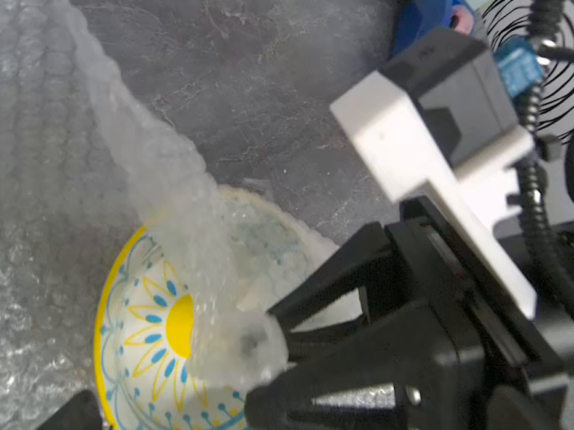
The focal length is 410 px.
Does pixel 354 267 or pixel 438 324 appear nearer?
pixel 438 324

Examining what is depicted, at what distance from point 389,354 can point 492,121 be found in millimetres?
77

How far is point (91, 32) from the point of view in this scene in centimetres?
22.7

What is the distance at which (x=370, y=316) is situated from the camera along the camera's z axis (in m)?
0.186

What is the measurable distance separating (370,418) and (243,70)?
223 mm

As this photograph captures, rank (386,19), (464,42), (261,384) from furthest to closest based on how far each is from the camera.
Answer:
(386,19)
(261,384)
(464,42)

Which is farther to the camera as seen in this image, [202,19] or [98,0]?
[202,19]

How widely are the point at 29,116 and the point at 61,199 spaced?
0.138 feet

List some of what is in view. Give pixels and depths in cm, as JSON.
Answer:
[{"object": "bowl", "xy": [154, 384], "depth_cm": 20.0}]

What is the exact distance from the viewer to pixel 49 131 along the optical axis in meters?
0.208

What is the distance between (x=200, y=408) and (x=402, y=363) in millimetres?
106

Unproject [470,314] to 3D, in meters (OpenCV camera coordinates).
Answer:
(0.064, 0.032, 0.147)

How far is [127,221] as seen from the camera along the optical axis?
227 millimetres

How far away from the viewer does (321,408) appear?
16.2cm

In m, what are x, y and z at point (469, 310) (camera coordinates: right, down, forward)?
(0.064, 0.031, 0.148)

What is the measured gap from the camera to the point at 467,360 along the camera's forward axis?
13.6 centimetres

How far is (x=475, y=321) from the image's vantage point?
0.476 ft

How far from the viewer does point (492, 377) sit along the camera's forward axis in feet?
0.461
